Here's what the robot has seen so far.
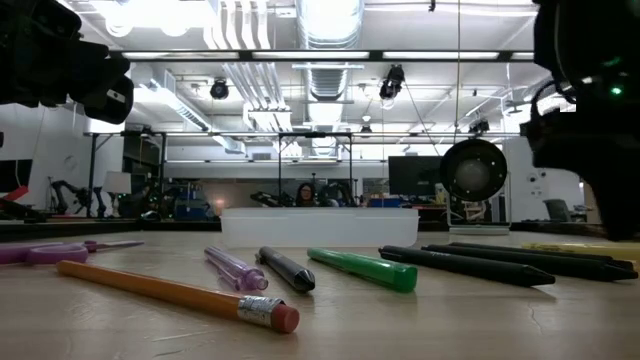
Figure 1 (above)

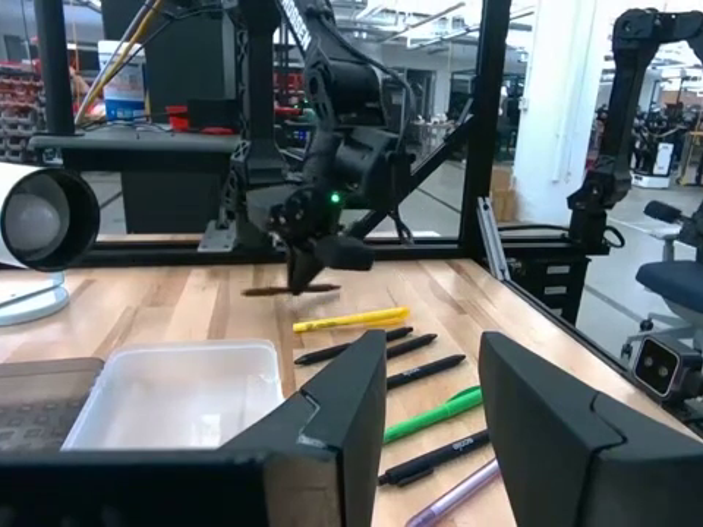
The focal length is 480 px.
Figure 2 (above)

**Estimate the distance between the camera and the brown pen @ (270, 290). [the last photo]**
0.65 m

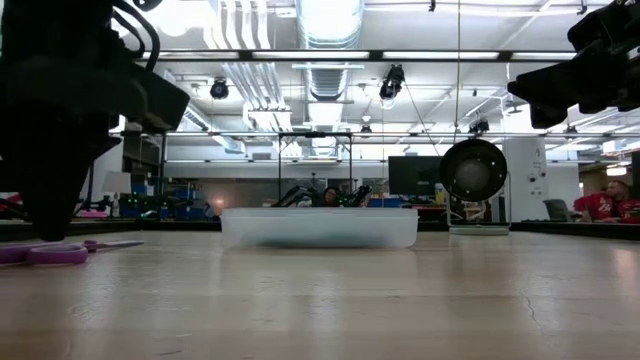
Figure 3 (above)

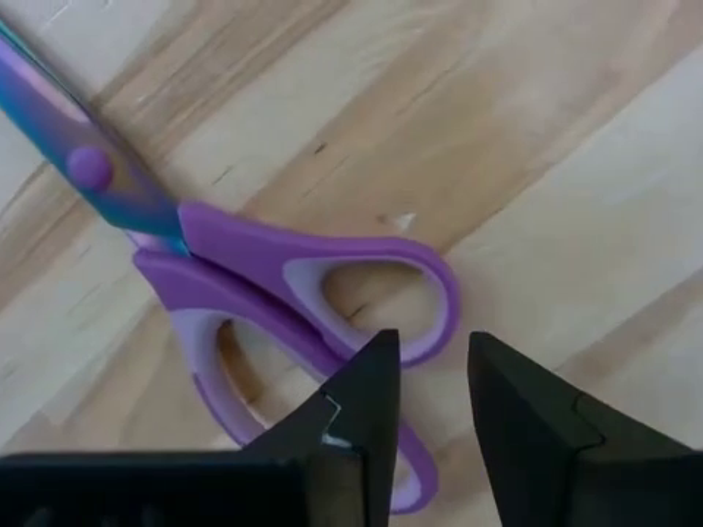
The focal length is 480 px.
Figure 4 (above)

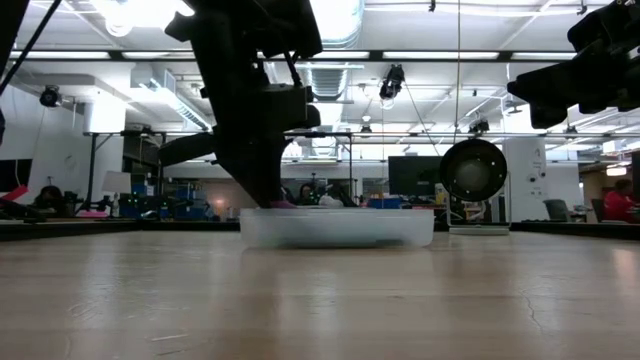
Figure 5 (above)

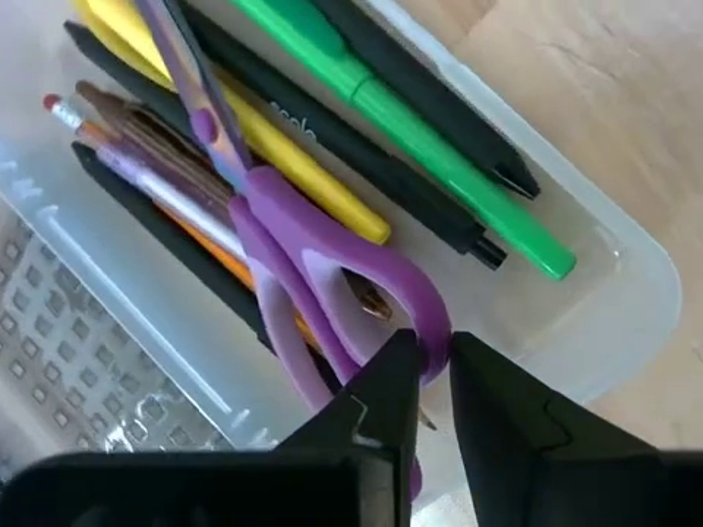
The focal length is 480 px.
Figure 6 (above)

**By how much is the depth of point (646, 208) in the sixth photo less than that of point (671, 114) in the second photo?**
4.28 m

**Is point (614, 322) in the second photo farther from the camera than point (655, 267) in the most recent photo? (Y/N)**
Y

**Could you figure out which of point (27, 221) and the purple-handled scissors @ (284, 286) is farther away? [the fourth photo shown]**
point (27, 221)

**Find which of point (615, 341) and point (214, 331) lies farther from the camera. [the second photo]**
point (615, 341)

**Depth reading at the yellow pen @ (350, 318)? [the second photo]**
0.57 m

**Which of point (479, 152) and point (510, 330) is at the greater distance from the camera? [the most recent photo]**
point (510, 330)

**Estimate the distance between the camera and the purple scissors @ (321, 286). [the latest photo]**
0.12 m

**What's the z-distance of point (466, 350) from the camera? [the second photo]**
0.51 m

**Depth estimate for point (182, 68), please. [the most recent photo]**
0.14 m

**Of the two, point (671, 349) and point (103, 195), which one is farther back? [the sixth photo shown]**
point (103, 195)

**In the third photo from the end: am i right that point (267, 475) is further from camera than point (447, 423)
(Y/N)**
N

